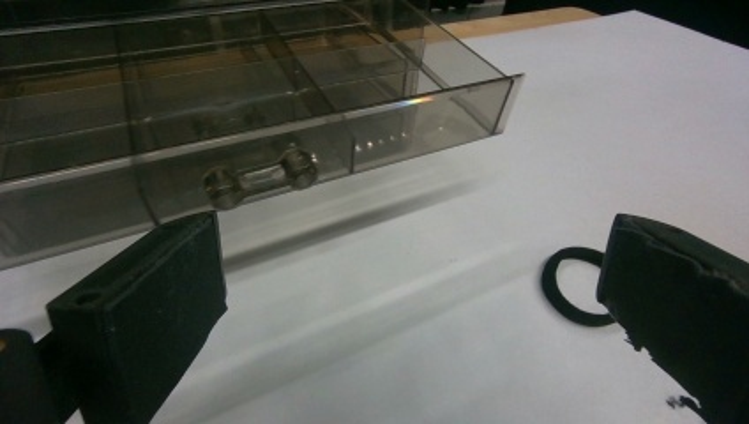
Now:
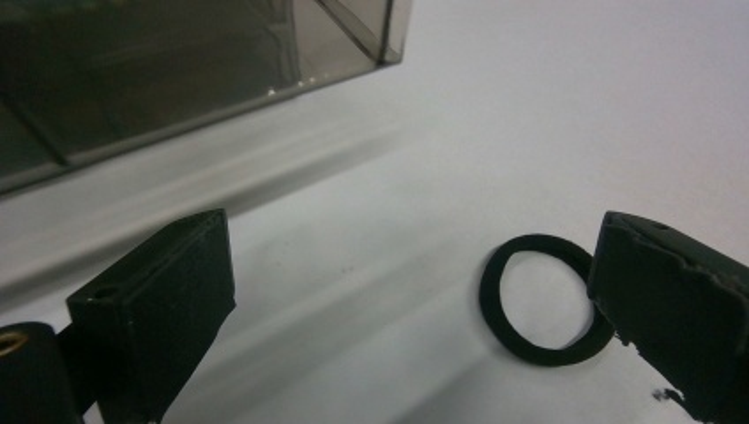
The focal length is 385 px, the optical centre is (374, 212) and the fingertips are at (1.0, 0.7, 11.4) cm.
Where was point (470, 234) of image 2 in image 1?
[534, 244]
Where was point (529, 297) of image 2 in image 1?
[576, 285]
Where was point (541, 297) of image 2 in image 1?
[584, 287]
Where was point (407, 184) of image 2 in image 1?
[488, 211]
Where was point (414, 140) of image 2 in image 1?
[491, 183]
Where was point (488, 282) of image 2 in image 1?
[547, 273]
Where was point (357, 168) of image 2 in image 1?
[452, 200]
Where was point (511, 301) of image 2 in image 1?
[564, 285]
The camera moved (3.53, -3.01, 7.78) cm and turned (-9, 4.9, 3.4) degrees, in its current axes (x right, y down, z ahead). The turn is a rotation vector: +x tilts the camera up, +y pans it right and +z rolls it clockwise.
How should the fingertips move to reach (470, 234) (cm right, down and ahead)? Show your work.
In image 1: (534, 244)
Lens distortion: small
With the camera's turn undone = (534, 244) rotated by (9, -4.9, -3.4) degrees = (497, 175)
Disparity in y = 175 - 234 = -59 px
Pixels from centre = 175 - 212 = -37 px
Depth = (focal length × move down - pixels from centre × move ahead) / disparity = (385 × (-3.01) - (-37) × 7.78) / (-59) = (-1158.85 - (-287.86)) / (-59) = -870.99 / (-59) = 14.8 cm
Right of the camera = (x - centre x) × depth / focal length = (470 - 374) × 14.8 / 385 = 3.7 cm
Down from the camera = (y - centre y) × depth / focal length = (234 - 212) × 14.8 / 385 = 0.8 cm
From the fingertips = (right, down, depth) - fingertips = (3.7, 0.8, 14.8) - (1.0, 0.7, 11.4) = (2.7, 0.1, 3.4) cm
Would closing now pinch that exact spot? no
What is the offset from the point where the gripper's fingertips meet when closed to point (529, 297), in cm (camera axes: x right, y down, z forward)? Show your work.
In image 1: (576, 285)
Lens distortion: small
With the camera's turn undone = (576, 285) rotated by (9, -4.9, -3.4) degrees = (535, 212)
Disparity in y = 212 - 297 = -85 px
Pixels from centre = 212 - 212 = 0 px
Depth = (focal length × move down - pixels from centre × move ahead) / disparity = (385 × (-3.01) - 0 × 7.78) / (-85) = (-1158.85 - 0) / (-85) = -1158.85 / (-85) = 13.6 cm
Right of the camera = (x - centre x) × depth / focal length = (529 - 374) × 13.6 / 385 = 5.5 cm
Down from the camera = (y - centre y) × depth / focal length = (297 - 212) × 13.6 / 385 = 3.0 cm
From the fingertips = (right, down, depth) - fingertips = (5.5, 3.0, 13.6) - (1.0, 0.7, 11.4) = (4.5, 2.3, 2.2) cm
Would closing now pinch that exact spot? no
